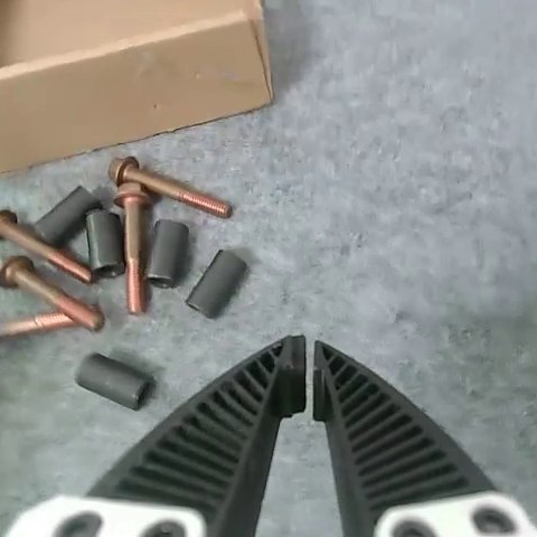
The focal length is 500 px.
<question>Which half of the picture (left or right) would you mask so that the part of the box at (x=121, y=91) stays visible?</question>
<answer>Right</answer>
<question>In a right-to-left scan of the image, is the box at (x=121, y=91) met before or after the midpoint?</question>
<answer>After</answer>
